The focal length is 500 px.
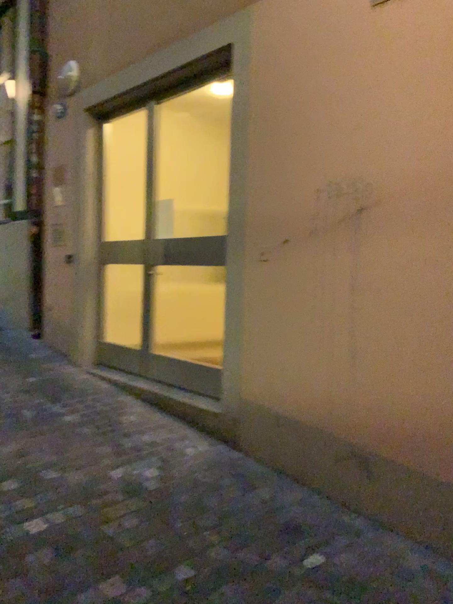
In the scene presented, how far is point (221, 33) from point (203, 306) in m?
1.79

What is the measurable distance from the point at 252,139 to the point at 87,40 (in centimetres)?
231

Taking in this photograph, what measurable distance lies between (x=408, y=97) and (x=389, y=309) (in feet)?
3.07

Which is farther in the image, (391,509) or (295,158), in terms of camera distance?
(295,158)

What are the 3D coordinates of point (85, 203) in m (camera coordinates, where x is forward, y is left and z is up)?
(4.36, 1.22, 0.80)

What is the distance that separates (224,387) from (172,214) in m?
1.52

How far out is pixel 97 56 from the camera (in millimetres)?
4156

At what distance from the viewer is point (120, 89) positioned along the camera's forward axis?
4.05m

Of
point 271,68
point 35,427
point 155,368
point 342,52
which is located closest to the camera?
point 342,52

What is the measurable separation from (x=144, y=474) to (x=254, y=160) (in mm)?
1794

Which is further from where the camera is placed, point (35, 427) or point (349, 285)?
point (35, 427)

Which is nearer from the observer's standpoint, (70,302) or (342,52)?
(342,52)

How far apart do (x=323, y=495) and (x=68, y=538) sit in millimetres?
1216

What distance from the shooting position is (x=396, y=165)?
2.25 meters

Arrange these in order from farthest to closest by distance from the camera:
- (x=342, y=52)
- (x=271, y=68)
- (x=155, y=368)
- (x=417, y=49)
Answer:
1. (x=155, y=368)
2. (x=271, y=68)
3. (x=342, y=52)
4. (x=417, y=49)

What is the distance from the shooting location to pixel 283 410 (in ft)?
8.89

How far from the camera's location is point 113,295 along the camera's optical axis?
4.70 m

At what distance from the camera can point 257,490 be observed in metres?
2.50

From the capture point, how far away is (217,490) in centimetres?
248

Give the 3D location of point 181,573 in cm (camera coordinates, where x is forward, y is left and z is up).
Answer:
(185, 16, -102)

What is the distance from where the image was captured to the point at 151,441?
296 centimetres

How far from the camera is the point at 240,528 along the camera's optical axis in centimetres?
218

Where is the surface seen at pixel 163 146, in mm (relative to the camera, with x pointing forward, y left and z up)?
(3896, 486, 1155)
